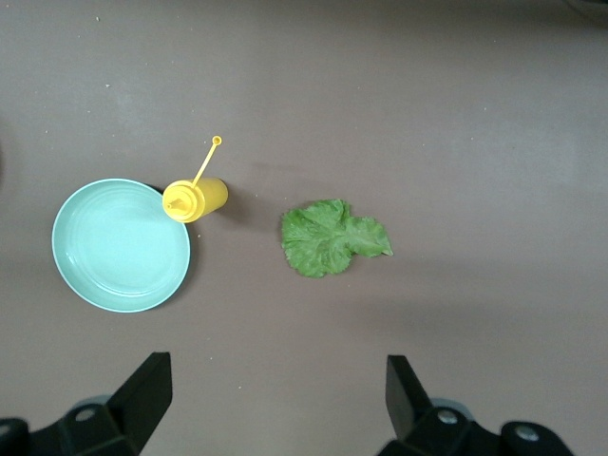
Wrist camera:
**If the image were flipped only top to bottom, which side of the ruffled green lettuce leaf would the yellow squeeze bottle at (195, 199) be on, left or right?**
left

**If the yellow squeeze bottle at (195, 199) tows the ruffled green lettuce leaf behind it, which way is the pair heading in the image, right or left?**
left

